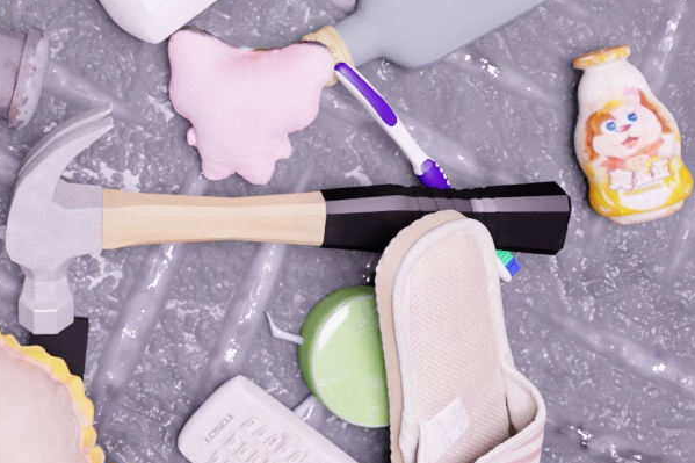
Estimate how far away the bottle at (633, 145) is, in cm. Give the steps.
Edges: (601, 49), (650, 221)
Real size across the view ≈ 11.3 cm
Size in the image = √((650 − 601)² + (221 − 49)²) = 179 px
Focal length ≈ 1060 px
Depth = focal length × real size / size in the image = 1060 × 11.3 / 179 = 66.9 cm
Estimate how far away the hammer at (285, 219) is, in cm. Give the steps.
Edges: (21, 290), (571, 201)
Real size across the view ≈ 32.5 cm
Size in the image = √((571 − 21)² + (290 − 201)²) = 557 px
Depth = focal length × real size / size in the image = 1060 × 32.5 / 557 = 61.8 cm
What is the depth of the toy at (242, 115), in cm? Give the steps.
Edges: (168, 62), (338, 62)
Real size across the view ≈ 10.1 cm
Size in the image = 338 − 168 = 170 px
Depth = focal length × real size / size in the image = 1060 × 10.1 / 170 = 63.0 cm
